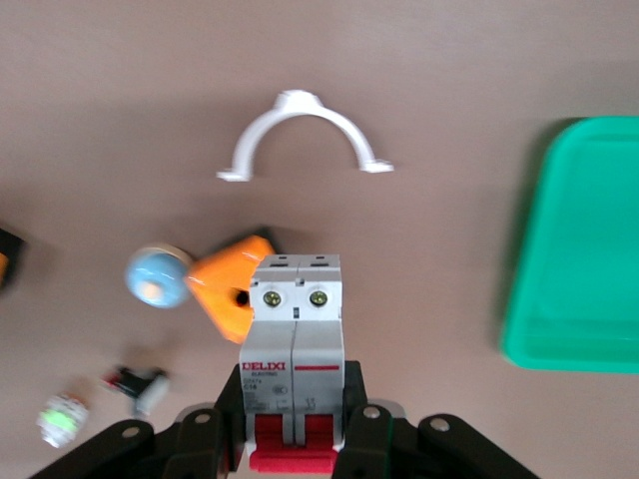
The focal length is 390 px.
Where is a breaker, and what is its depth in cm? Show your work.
Location: (292, 354)
Opposite edges: (241, 363), (343, 363)
Size in the image = 343 − 241 = 102 px
Physical size ≈ 3.6 cm
Depth = focal length × physical size ÷ size in the image = 390 × 3.6 ÷ 102 = 13.8 cm
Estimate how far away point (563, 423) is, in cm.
48.8
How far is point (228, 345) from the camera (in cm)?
45.7
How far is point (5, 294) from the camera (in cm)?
43.8
